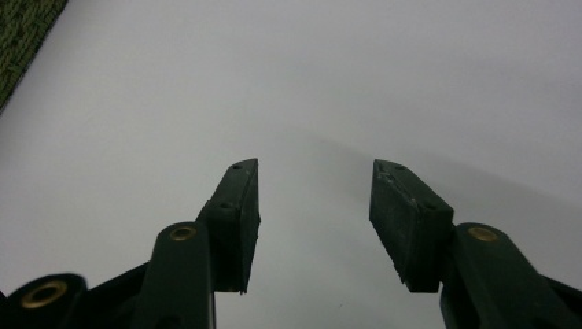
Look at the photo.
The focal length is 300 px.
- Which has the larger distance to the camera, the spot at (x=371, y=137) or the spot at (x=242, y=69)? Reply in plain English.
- The spot at (x=242, y=69) is the farther one.
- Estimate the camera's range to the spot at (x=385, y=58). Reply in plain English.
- I'd say 18.7 cm.
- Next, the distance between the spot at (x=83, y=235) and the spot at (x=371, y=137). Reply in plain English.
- Roughly 22.8 cm in a straight line.
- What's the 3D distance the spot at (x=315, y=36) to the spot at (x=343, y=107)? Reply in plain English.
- It comes to 5.8 cm.
